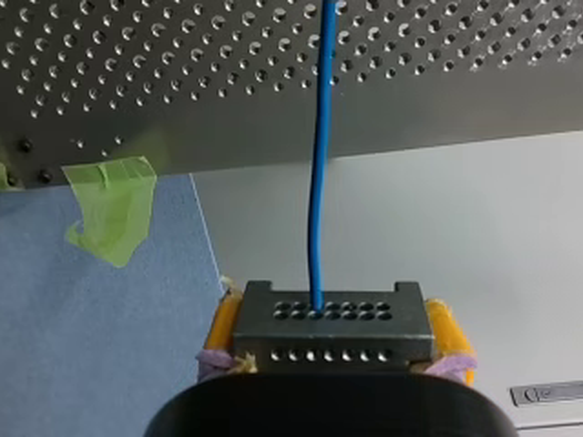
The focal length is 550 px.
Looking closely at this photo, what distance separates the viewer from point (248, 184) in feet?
2.09

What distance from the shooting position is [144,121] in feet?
1.38

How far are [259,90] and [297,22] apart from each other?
57mm

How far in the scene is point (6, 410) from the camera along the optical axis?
648mm

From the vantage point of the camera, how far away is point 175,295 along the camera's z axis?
0.60 meters

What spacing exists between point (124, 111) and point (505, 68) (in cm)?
27.6

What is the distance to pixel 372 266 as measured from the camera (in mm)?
707

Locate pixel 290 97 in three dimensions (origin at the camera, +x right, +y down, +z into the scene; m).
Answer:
(0.000, -0.088, 0.403)

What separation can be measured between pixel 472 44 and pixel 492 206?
301mm

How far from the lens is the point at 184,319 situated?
0.61 metres

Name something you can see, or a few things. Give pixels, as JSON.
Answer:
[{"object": "grey connector", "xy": [330, 315]}]

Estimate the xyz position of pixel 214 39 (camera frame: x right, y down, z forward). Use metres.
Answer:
(-0.051, -0.120, 0.374)

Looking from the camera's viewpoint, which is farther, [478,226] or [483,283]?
[483,283]

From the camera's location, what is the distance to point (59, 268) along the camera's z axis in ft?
1.89

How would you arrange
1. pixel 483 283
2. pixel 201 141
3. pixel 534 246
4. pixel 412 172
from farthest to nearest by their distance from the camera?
pixel 483 283 → pixel 534 246 → pixel 412 172 → pixel 201 141

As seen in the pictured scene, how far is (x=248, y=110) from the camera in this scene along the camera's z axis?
41.1cm

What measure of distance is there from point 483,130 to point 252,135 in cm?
17.8

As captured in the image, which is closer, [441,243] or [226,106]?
[226,106]
